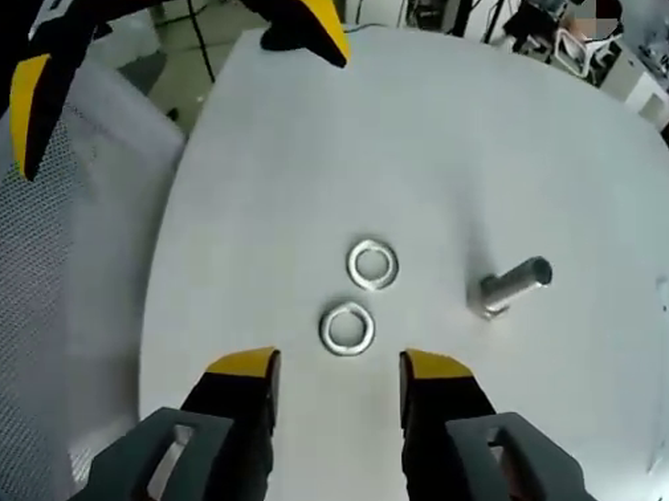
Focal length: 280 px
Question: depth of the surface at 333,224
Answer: approximately 20.3 centimetres

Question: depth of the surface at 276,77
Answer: approximately 27.6 centimetres

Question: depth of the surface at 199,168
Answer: approximately 22.4 centimetres

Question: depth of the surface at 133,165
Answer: approximately 19.7 centimetres

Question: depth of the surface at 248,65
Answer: approximately 28.9 centimetres

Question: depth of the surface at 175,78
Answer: approximately 144.4 centimetres

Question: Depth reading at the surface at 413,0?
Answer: approximately 170.7 centimetres

